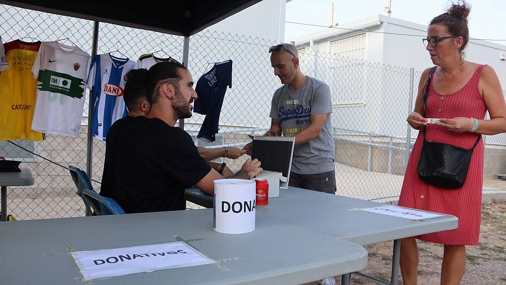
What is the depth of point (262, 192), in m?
1.849
